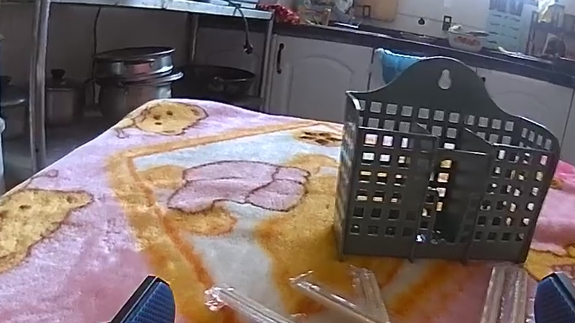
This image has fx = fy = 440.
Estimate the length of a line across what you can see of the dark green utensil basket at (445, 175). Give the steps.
Physical size ≈ 17.6 cm
Edge pixels: (444, 258), (452, 59)
Size in pixels = sqrt((452 - 444)^2 + (258 - 59)^2) = 199 px
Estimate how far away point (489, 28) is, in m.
2.068
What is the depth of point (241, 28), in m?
1.762
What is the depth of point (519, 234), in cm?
36.7
